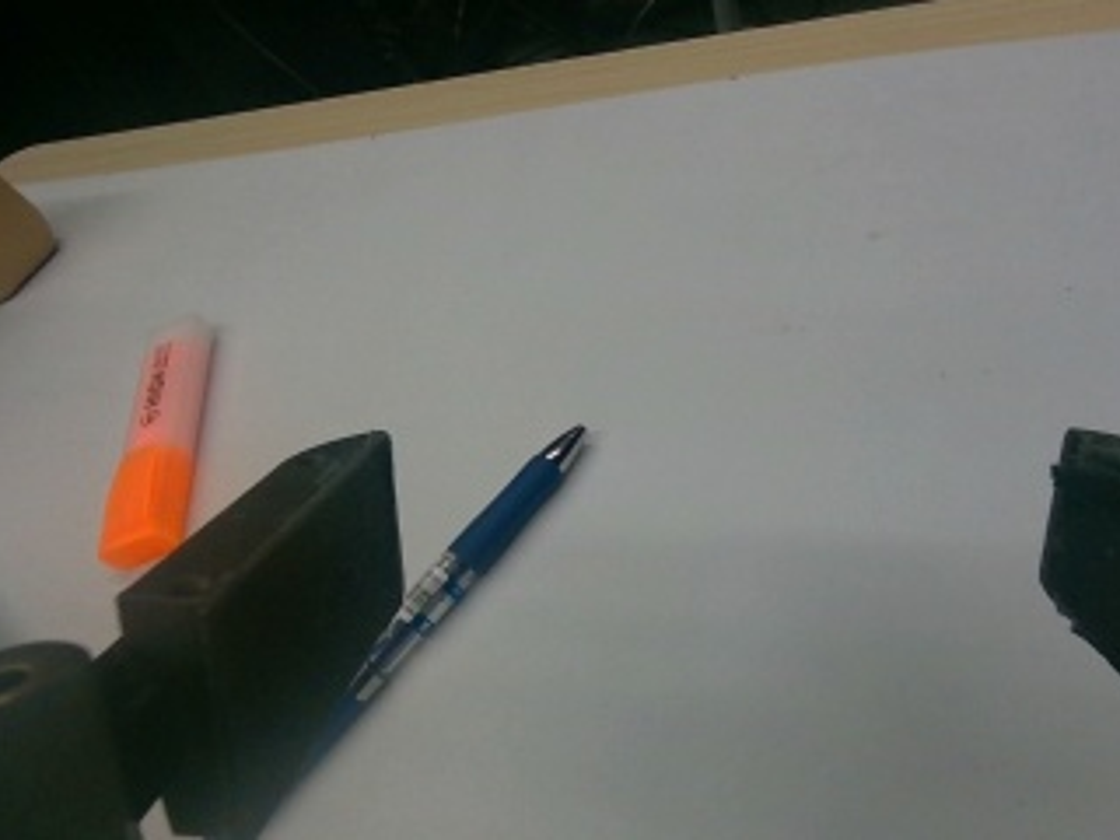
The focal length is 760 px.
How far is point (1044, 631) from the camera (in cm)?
16.9
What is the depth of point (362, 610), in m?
0.081
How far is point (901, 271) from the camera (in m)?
0.249
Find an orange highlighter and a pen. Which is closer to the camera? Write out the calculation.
Orange highlighter: at (148, 498), depth ≈ 25.3 cm
Pen: at (498, 523), depth ≈ 21.5 cm
Comparison: 21.5 < 25.3
Answer: pen
